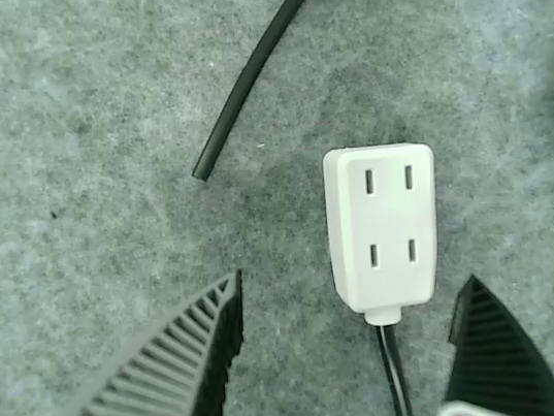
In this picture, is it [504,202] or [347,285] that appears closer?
[347,285]

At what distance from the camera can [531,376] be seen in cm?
8.4

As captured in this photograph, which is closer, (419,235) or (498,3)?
(419,235)

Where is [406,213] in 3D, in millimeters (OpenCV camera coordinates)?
(38, 2, 134)

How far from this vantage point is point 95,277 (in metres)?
0.145

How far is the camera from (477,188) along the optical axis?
0.161m

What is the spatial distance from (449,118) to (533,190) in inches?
1.60

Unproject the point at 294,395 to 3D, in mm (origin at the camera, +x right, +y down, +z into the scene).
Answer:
(6, 61, 151)

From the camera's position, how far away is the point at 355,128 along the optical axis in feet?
0.514

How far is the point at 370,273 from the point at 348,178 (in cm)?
2.9

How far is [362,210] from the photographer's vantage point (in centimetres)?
13.2

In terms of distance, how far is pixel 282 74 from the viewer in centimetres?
15.4

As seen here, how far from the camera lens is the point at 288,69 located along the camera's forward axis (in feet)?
0.507

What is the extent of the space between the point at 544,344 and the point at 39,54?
19.3 cm

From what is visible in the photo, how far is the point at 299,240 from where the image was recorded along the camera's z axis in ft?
0.502

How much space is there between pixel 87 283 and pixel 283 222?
0.063m

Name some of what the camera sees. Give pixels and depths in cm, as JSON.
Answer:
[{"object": "socket", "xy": [380, 221], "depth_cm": 13.3}]
